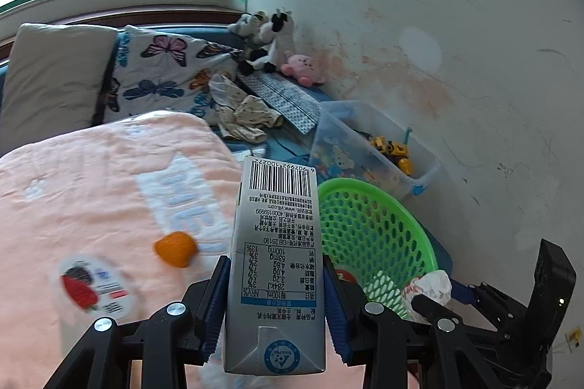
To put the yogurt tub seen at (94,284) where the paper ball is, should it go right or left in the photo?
right

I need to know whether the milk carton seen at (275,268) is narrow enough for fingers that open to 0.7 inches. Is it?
No

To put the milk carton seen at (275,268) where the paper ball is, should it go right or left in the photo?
right

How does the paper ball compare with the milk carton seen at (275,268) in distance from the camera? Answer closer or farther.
farther

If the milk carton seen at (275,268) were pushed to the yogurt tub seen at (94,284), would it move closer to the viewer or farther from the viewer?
farther

